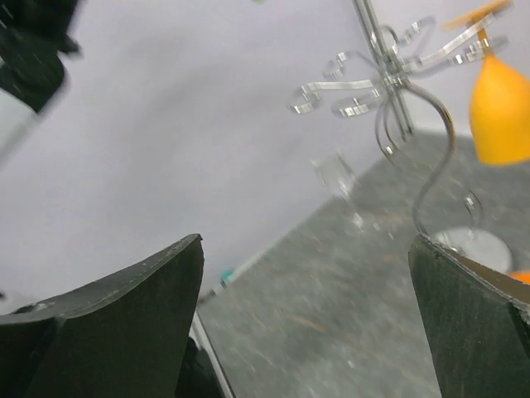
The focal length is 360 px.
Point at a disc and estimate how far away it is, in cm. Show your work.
Position in the image: (475, 244)
Edges: (448, 229), (512, 261)
Apparent size = √((512 − 448)² + (261 − 229)²) = 72 px
Physical size ≈ 10.7 cm
Distance from the camera = focal length × physical size / apparent size = 360 × 10.7 / 72 = 53.5 cm
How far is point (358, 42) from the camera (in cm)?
88.4
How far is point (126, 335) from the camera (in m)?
0.086
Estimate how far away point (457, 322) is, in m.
0.101
